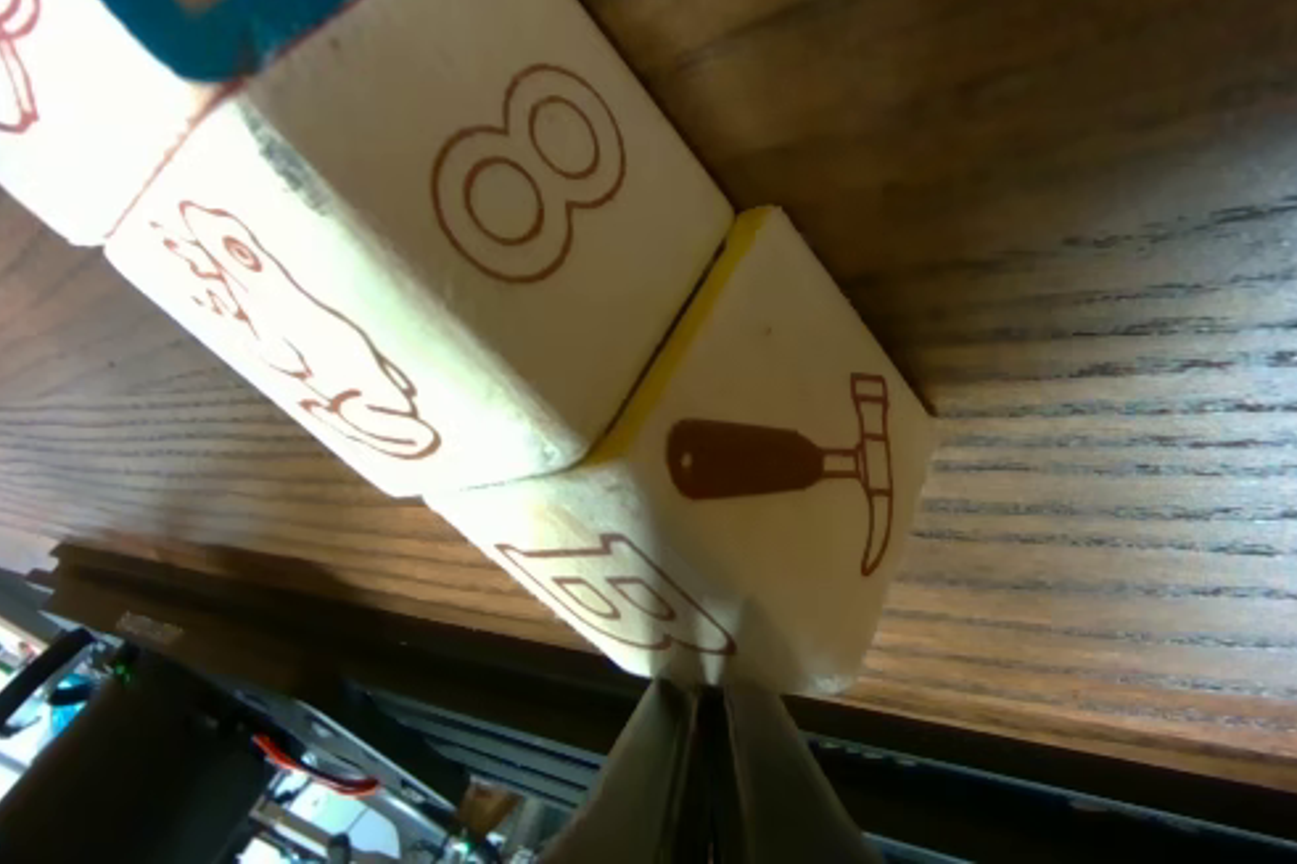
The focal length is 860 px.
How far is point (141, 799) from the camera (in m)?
0.249
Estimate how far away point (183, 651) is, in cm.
25.1
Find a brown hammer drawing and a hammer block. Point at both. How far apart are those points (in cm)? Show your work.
Brown hammer drawing: pixel (733, 458), depth ≈ 6.9 cm
Hammer block: pixel (703, 545), depth ≈ 6.8 cm
Gap across the image ≈ 0.7 cm
Depth gap = 6.9 - 6.8 = 0.1 cm
Straight-line distance = √(gap across the image² + depth gap²) = √(0.7² + 0.1²) = 0.7 cm
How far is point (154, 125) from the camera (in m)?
0.050
